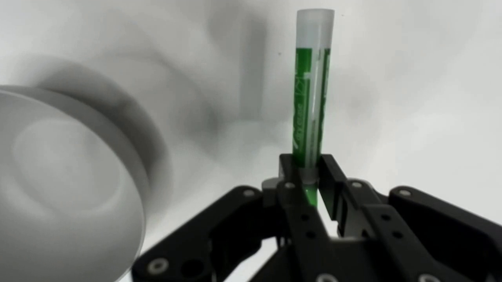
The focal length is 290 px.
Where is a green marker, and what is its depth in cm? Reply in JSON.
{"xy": [314, 18], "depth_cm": 13.3}
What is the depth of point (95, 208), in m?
0.27
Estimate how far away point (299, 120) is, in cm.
15.3
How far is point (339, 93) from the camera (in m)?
0.24
